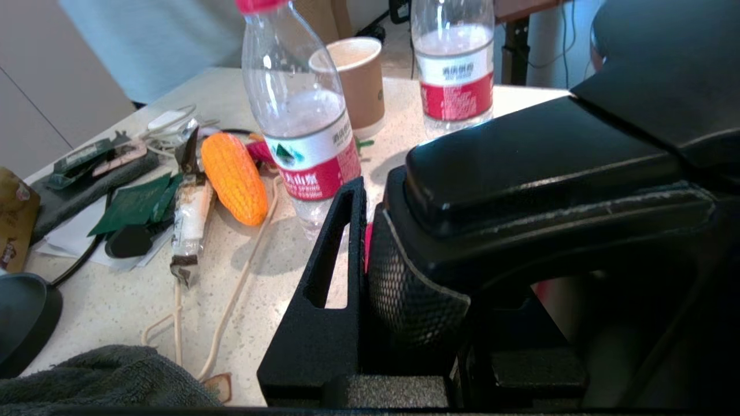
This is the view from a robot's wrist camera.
Question: With respect to the tan paper cup at (355, 51), what is the relative position of the orange corn toy at (229, 166) along the camera's left/right, up/down and forward/back axes? [m]
Answer: Left by 0.126 m, then down by 0.133 m, then back by 0.036 m.

Question: To put the grey cloth at (119, 374) where the tan paper cup is, should it go right or left in the photo?
Answer: Right.

Question: Does moving the grey cloth at (119, 374) to where the tan paper cup is mean moving it farther from the camera or closer to the camera?
Answer: Farther.

Question: Suppose the fingers open to 0.083 m. Is the orange corn toy narrow enough to slip between them? Return a boolean.
Answer: True

Question: On the screen, which way vertically is the grey cloth at (119, 374) from the orange corn toy? Up or down?
Answer: Down.

